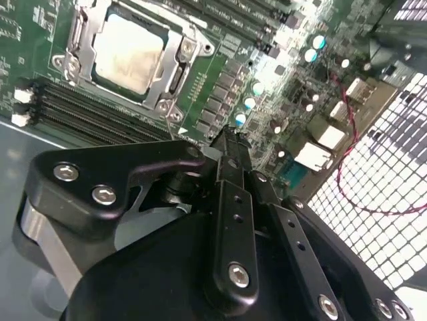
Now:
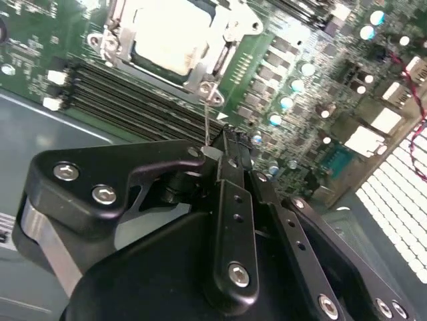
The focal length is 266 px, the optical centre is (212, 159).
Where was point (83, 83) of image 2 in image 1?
[48, 100]
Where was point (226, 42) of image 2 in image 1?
[180, 63]
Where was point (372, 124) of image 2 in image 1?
[319, 140]
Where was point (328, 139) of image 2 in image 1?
[282, 153]
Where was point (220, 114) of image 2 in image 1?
[181, 128]
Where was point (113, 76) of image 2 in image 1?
[77, 94]
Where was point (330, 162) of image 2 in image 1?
[287, 173]
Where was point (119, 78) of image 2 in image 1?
[82, 96]
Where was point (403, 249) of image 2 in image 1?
hidden
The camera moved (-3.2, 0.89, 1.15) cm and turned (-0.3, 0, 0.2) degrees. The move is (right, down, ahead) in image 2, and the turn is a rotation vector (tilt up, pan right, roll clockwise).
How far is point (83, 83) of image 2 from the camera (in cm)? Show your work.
Match in image 1: (48, 100)
Lens distortion: small
Corrected for the turn = (48, 100) rotated by (0.3, 0, -0.2) degrees = (48, 99)
Shift in x = 48 − 83 = -35 px
Pixels from centre = 48 − 212 = -164 px
Depth = (focal length × move right − pixels from centre × move ahead) / shift = (266 × (-3.2) − (-164) × 1.15) / (-35) = (-851.2 − (-188.6)) / (-35) = -662.6 / (-35) = 18.9 cm
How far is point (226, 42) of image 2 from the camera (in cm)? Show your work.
Match in image 1: (180, 63)
Lens distortion: small
Corrected for the turn = (180, 63) rotated by (0.3, 0, -0.2) degrees = (180, 62)
Shift in x = 180 − 226 = -46 px
Pixels from centre = 180 − 212 = -32 px
Depth = (focal length × move right − pixels from centre × move ahead) / shift = (266 × (-3.2) − (-32) × 1.15) / (-46) = (-851.2 − (-36.8)) / (-46) = -814.4 / (-46) = 17.7 cm
